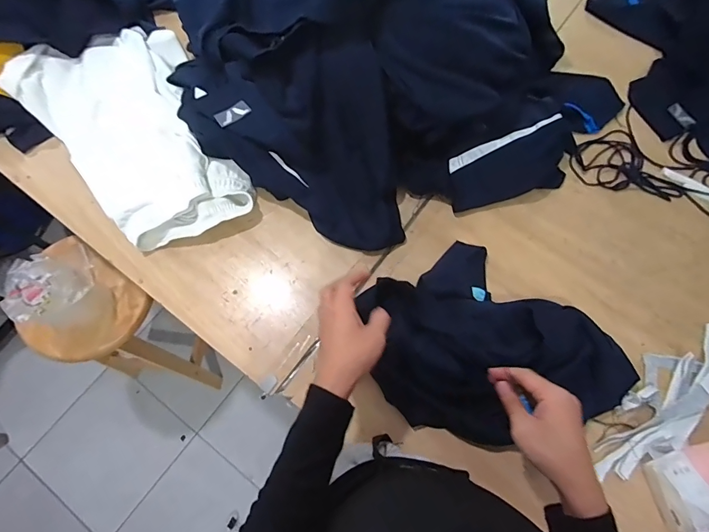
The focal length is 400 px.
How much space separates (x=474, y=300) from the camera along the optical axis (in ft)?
2.14

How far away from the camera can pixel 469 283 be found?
0.67 meters

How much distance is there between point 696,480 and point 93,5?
1.31 m

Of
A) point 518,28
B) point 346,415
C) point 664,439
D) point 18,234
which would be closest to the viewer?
point 346,415

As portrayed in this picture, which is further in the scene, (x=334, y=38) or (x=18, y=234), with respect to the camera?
(x=18, y=234)

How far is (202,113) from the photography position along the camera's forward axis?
0.67m

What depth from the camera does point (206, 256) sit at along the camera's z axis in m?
0.71

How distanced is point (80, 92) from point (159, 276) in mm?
410

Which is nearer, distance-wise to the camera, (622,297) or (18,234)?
(622,297)

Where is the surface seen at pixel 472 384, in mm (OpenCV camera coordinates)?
(166, 167, 564)

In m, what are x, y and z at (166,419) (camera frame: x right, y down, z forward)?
(-0.656, 0.537, 1.404)

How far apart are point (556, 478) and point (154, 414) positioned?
1.38m

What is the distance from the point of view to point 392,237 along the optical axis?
69.6 centimetres

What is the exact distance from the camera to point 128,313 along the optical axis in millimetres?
907

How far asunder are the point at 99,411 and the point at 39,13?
1.23 m

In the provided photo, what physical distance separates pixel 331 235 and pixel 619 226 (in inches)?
20.63

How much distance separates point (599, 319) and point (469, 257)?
0.792 feet

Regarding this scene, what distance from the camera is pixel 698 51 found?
78.7cm

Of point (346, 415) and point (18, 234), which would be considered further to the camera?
point (18, 234)

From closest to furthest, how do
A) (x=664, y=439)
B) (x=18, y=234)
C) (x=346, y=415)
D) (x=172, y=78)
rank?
(x=346, y=415)
(x=664, y=439)
(x=172, y=78)
(x=18, y=234)

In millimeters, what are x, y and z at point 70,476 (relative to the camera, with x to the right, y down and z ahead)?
(-986, 729, 1392)

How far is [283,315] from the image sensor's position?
2.231 ft

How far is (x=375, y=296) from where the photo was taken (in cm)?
63.8
